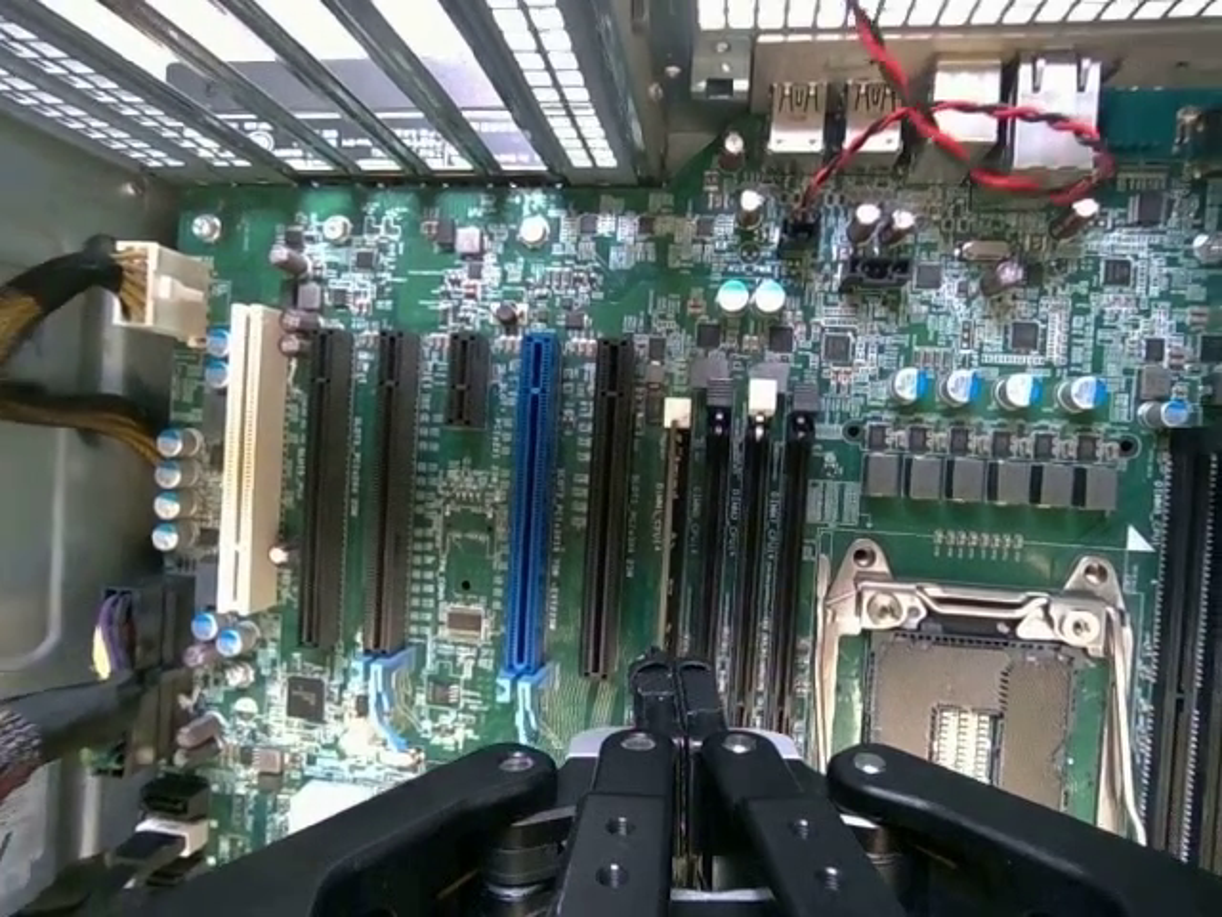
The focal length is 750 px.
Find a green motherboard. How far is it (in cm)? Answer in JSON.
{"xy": [923, 574], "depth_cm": 19.4}
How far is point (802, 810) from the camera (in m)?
0.088
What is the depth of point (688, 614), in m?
0.201
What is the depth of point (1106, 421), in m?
0.187
